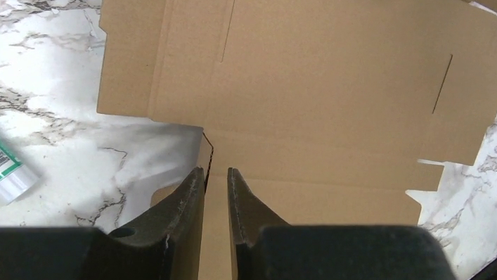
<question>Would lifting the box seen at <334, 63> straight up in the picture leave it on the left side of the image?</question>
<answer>No</answer>
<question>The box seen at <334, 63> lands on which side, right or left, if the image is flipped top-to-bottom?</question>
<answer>Right</answer>
